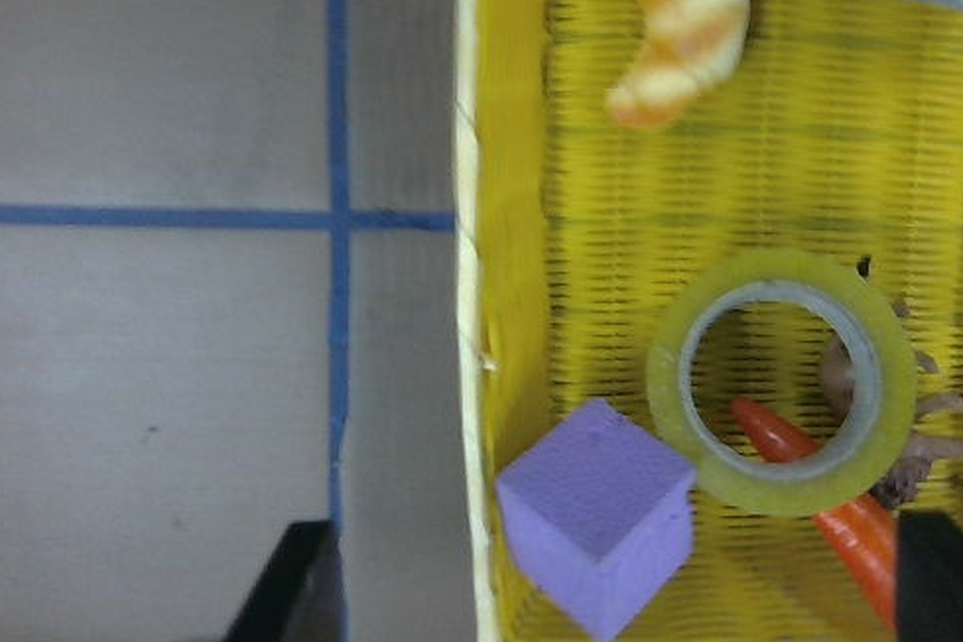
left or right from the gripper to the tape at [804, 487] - Right.
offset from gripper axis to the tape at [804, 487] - 9 cm to the right, 8 cm down.
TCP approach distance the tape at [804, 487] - 21 cm.
